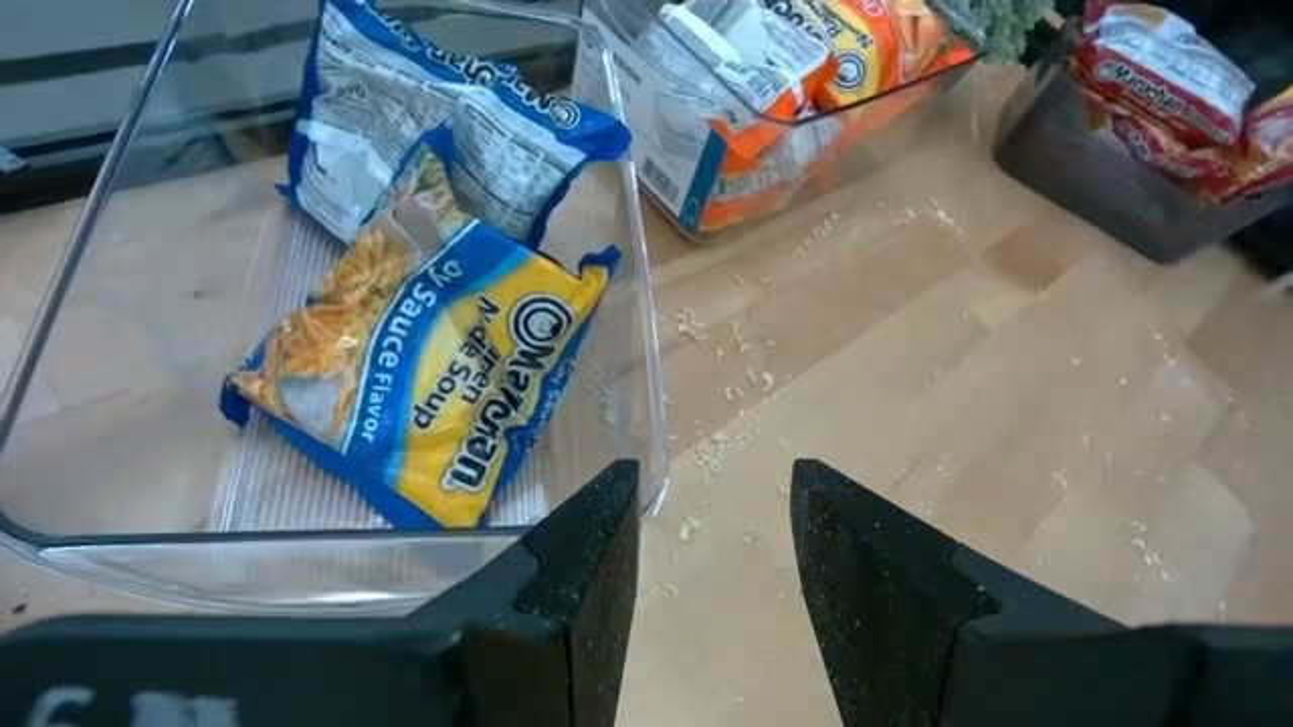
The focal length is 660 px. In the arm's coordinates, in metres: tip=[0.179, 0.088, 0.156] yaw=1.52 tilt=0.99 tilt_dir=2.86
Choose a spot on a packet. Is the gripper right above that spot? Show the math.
Packet: at (407, 376)
Going straight down, the gripper lands at: (532, 667)
Offset right in the image ~ -0.064 m
Offset up in the image ~ 0.091 m
Image right, in the arm's axes = (cos(yaw), sin(yaw)) = (cos(1.52), sin(1.52)) = (0.051, 0.999)
Image up, in the arm's axes = (-sin(yaw), cos(yaw)) = (-0.999, 0.051)
Move = offset right * image right + offset up * image up = -0.064 * (0.051, 0.999) + 0.091 * (-0.999, 0.051) = (-0.094, -0.059) m
New position = tip + move = (0.179, 0.088) + (-0.094, -0.059) = (0.085, 0.029) m
Length of the move = sqrt((-0.094)**2 + (-0.059)**2) = 0.111 m
Lined up (within 0.02 m)? 0.111 >= 0.02, so no
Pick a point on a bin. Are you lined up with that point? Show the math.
Bin: at (164, 503)
Going straight down, the gripper lands at: (532, 667)
Offset right in the image ~ -0.138 m
Offset up in the image ~ 0.046 m
Image right, in the arm's axes = (cos(yaw), sin(yaw)) = (cos(1.52), sin(1.52)) = (0.051, 0.999)
Image up, in the arm's axes = (-sin(yaw), cos(yaw)) = (-0.999, 0.051)
Move = offset right * image right + offset up * image up = -0.138 * (0.051, 0.999) + 0.046 * (-0.999, 0.051) = (-0.053, -0.136) m
New position = tip + move = (0.179, 0.088) + (-0.053, -0.136) = (0.126, -0.048) m
Length of the move = sqrt((-0.053)**2 + (-0.136)**2) = 0.146 m
Lined up (within 0.02 m)? 0.146 >= 0.02, so no
